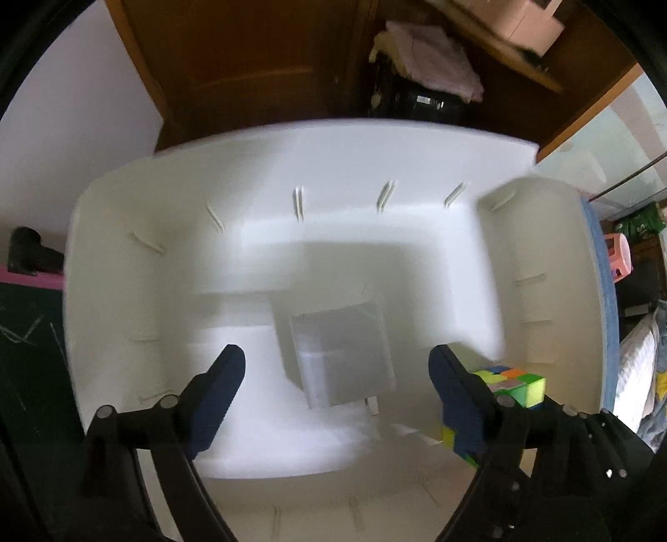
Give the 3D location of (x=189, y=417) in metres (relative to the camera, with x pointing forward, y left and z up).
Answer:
(0.062, 0.045, -0.043)

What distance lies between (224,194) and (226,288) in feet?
0.20

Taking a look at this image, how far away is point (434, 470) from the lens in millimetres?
146

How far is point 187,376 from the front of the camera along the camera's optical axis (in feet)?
0.48

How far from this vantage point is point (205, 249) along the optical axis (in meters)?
0.17

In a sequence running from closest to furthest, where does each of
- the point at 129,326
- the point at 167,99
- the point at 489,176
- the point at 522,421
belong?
the point at 522,421
the point at 129,326
the point at 489,176
the point at 167,99

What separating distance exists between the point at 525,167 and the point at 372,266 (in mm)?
154

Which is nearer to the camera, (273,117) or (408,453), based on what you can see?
(408,453)

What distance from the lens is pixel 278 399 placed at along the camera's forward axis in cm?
15.3

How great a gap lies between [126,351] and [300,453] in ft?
0.42

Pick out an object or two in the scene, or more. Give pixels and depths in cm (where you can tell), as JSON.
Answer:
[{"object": "white plug adapter", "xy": [373, 406], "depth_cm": 15.6}, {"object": "pink stool", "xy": [619, 259]}, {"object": "brown wooden door", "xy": [250, 63]}, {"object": "white plastic bin", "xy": [125, 259], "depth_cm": 11.9}]

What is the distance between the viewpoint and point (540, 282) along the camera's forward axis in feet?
0.51

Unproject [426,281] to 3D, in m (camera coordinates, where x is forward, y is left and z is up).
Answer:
(0.178, -0.067, -0.002)

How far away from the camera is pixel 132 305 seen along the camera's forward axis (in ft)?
0.40

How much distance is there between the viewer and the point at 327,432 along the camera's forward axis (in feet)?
0.49

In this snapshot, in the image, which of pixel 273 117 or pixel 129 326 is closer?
pixel 129 326

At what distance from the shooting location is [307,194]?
16.2cm

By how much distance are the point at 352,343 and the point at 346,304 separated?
1.51 inches
